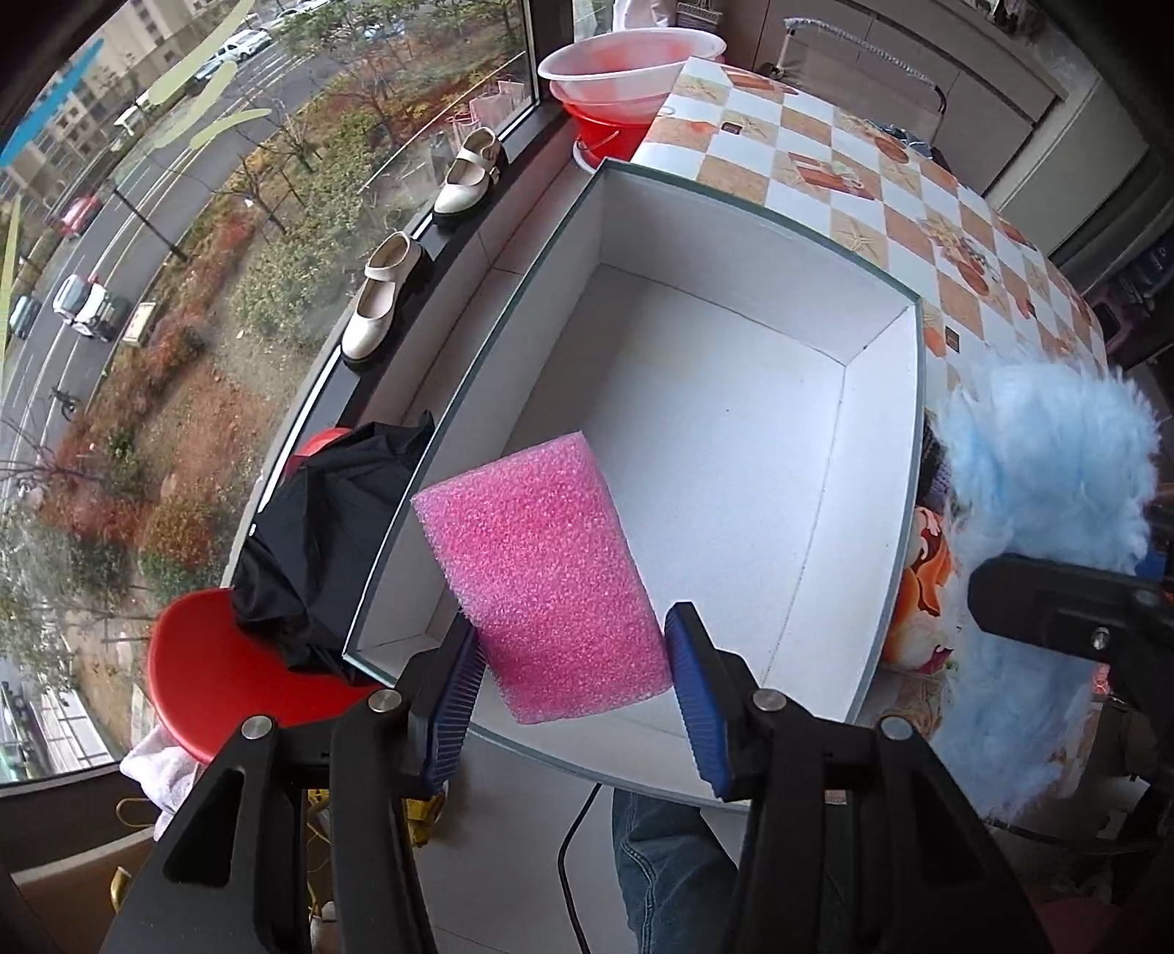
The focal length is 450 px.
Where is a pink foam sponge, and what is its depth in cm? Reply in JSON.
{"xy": [544, 573], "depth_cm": 10.2}
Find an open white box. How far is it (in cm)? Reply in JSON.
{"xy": [734, 412], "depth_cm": 27.1}
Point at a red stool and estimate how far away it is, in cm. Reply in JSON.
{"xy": [221, 676], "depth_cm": 34.0}
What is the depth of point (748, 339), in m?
0.282
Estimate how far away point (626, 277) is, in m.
0.291
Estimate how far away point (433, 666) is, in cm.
8.6
